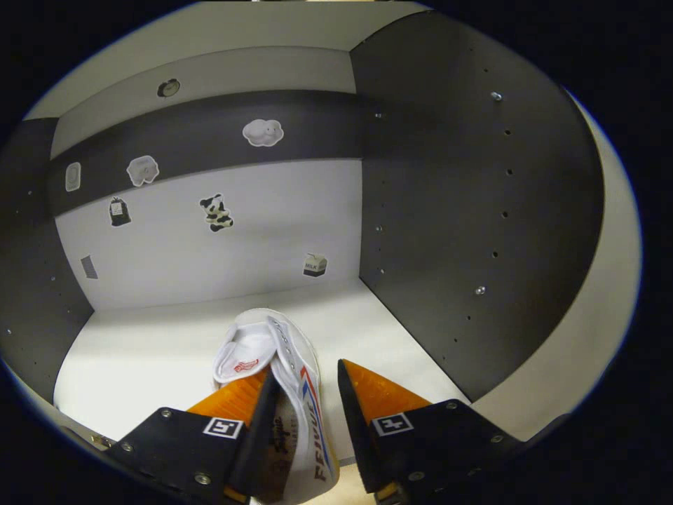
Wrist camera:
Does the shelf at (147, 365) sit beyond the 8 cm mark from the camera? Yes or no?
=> Yes
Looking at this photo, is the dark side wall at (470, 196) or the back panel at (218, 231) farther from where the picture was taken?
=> The back panel is deeper.
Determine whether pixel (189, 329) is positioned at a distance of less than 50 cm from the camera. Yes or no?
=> Yes
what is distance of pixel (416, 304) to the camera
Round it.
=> 24 cm or so.
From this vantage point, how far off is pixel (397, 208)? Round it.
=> Depth: 25 cm.
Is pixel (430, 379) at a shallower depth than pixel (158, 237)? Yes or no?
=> Yes
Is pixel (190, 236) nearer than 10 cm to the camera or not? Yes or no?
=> No
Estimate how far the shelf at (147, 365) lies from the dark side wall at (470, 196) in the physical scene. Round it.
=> About 39 cm, straight-line.
